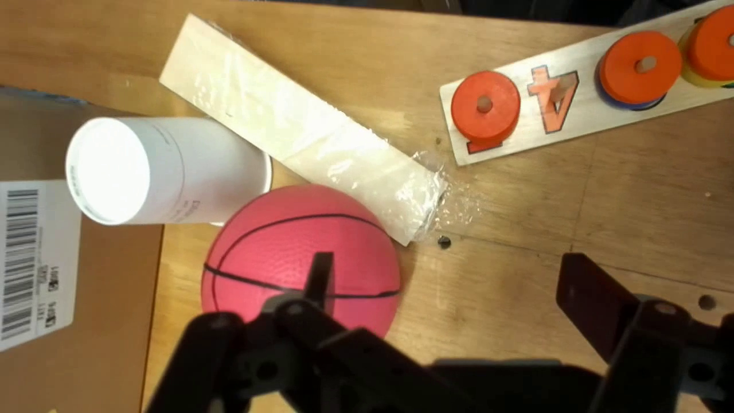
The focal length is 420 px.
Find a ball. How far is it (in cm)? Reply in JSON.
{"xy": [269, 244], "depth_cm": 21.9}
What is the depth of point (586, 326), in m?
0.14
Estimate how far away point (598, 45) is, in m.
0.25
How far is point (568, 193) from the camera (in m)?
0.27
